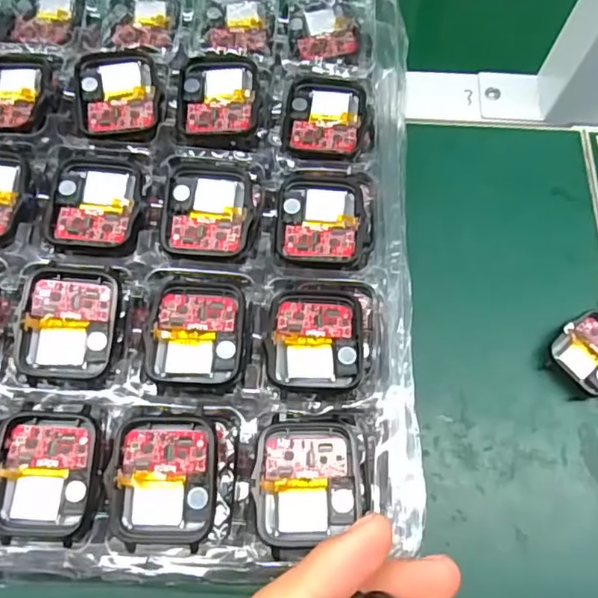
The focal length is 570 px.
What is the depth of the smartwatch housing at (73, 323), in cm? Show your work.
Edge pixels: (67, 268), (67, 378)
Real span: about 4.4 cm
Span in pixels = 378 - 268 = 110 px
Distance from the camera = focal length * real span / span in pixels = 570 * 4.4 / 110 = 22.8 cm
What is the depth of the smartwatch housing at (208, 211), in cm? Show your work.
Edge pixels: (162, 216), (254, 216)
Real span: about 4.0 cm
Span in pixels = 254 - 162 = 92 px
Distance from the camera = focal length * real span / span in pixels = 570 * 4.0 / 92 = 24.8 cm
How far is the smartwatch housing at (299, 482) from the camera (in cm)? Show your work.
Edge pixels: (291, 422), (291, 558)
Real span: about 4.9 cm
Span in pixels = 558 - 422 = 136 px
Distance from the camera = focal length * real span / span in pixels = 570 * 4.9 / 136 = 20.5 cm
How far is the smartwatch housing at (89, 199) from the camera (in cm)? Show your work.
Edge pixels: (53, 199), (141, 199)
Real span: about 3.8 cm
Span in pixels = 141 - 53 = 88 px
Distance from the camera = focal length * real span / span in pixels = 570 * 3.8 / 88 = 24.6 cm
